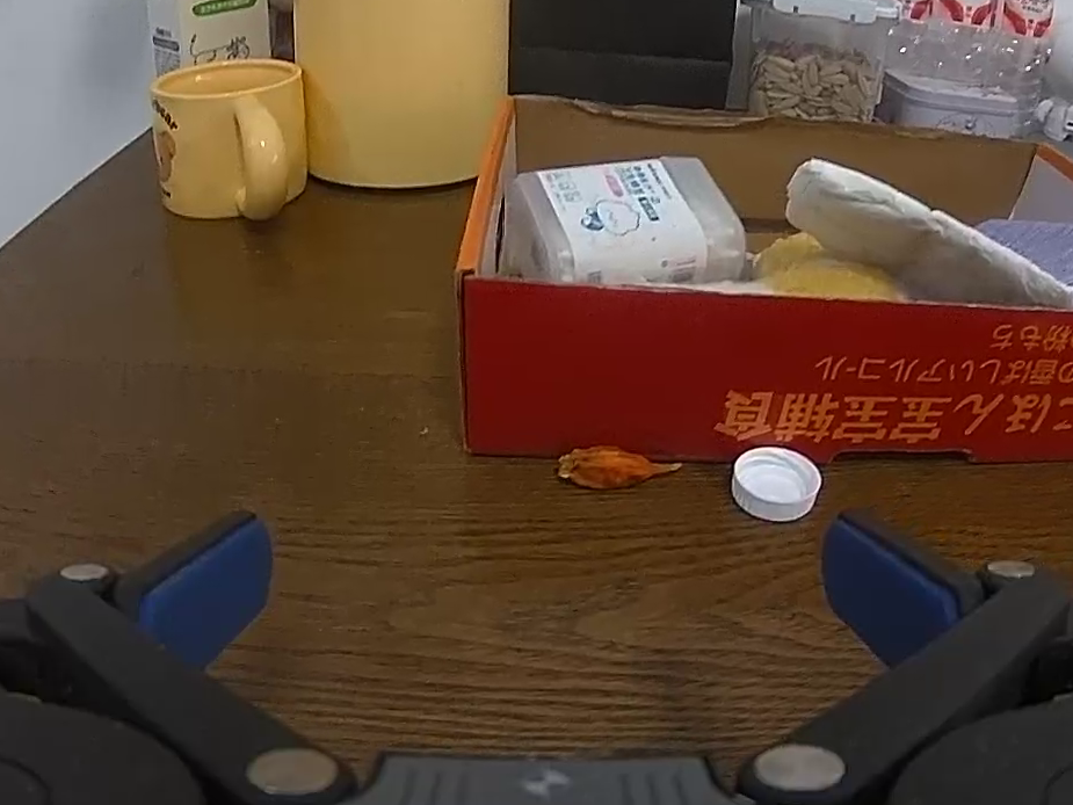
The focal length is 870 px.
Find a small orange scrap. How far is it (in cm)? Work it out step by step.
Location: (589, 464)
Edge pixels: (557, 467), (679, 467)
Apparent span = 679 − 557 = 122 px
Physical span ≈ 4.4 cm
Depth = focal length × physical span ÷ apparent span = 870 × 4.4 ÷ 122 = 31.4 cm
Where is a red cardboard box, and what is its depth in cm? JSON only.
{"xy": [700, 375], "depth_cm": 28.3}
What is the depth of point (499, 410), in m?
0.293
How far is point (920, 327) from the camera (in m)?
0.271
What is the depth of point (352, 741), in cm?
19.8
